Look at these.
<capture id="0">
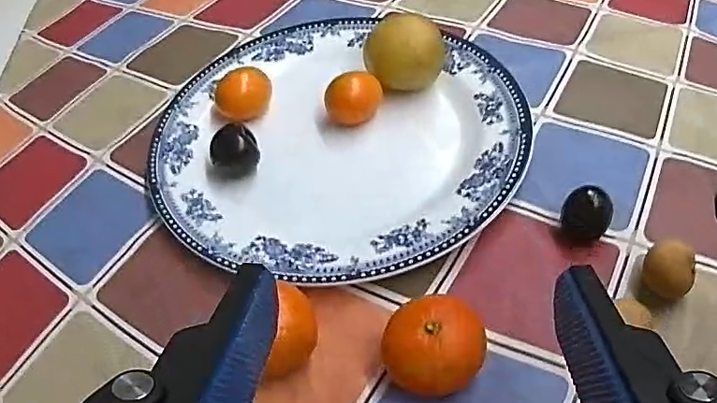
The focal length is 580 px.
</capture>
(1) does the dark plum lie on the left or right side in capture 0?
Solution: left
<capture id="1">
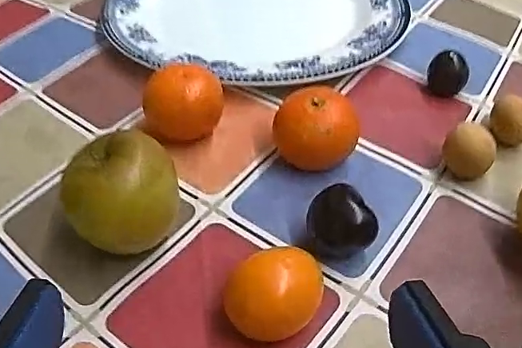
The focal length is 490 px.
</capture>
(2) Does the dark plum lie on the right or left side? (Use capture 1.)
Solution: right
